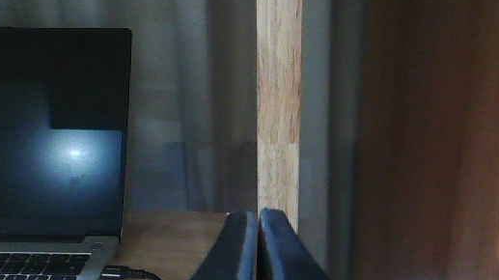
> In this image, is the laptop seen at (37, 98) less than 90 cm from the tips of the fingers? Return JSON.
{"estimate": true}
